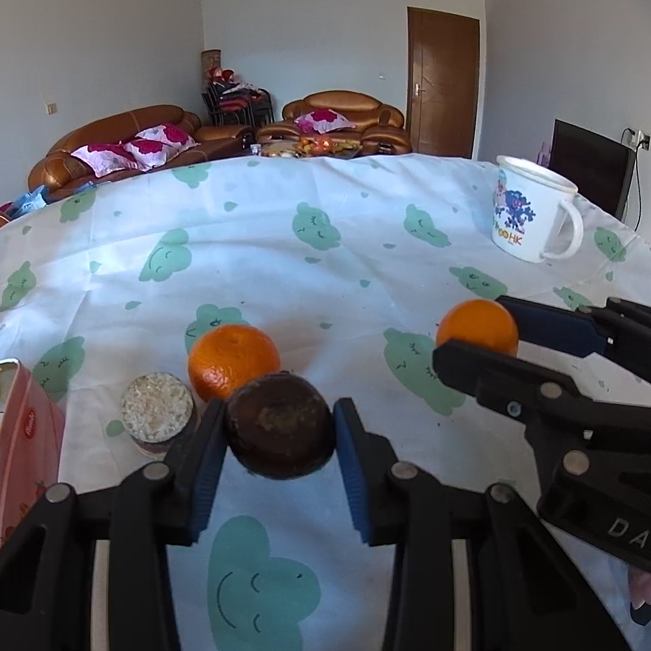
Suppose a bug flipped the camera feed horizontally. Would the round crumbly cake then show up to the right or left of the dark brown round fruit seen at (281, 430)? right
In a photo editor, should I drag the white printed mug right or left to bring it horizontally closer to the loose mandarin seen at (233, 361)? left
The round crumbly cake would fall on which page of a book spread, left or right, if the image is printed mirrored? right
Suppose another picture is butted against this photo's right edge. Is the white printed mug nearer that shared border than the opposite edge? yes
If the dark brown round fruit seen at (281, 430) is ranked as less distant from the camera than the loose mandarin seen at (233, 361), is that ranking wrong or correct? correct
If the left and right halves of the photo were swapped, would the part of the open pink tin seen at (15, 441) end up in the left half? no
